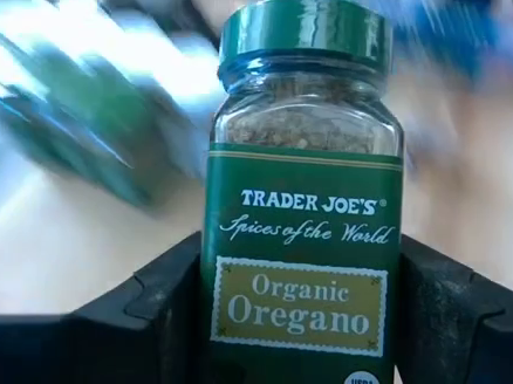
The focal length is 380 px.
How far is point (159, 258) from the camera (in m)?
0.081
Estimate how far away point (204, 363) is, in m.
0.074
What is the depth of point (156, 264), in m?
0.079
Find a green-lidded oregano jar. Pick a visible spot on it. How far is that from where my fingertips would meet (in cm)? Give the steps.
Where the fingertips would meet: pixel (285, 242), depth ≈ 11.0 cm
Green-lidded oregano jar: pixel (300, 185), depth ≈ 7.7 cm
Forward = object depth - fingertip depth = 7.7 - 11.0 = -3.3 cm
Right of the fingertips ≈ 0.0 cm
Down from the fingertips ≈ -1.7 cm
Straight-line distance = √(forward² + right² + down²) = √((-3.3)² + 0.0² + (-1.7)²) = 3.7 cm
